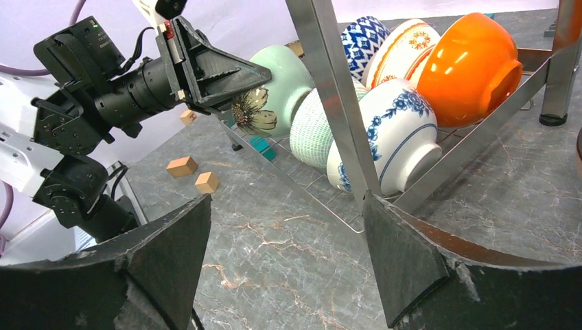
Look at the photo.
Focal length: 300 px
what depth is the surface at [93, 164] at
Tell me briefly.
Close to 451 millimetres.

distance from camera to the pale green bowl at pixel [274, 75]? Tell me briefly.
The camera is 325 millimetres from the pale green bowl at pixel [274, 75].

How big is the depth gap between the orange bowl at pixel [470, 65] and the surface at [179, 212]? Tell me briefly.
I'd say 146 millimetres.

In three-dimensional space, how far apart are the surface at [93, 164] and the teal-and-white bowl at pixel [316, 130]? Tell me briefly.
They're about 363 millimetres apart.

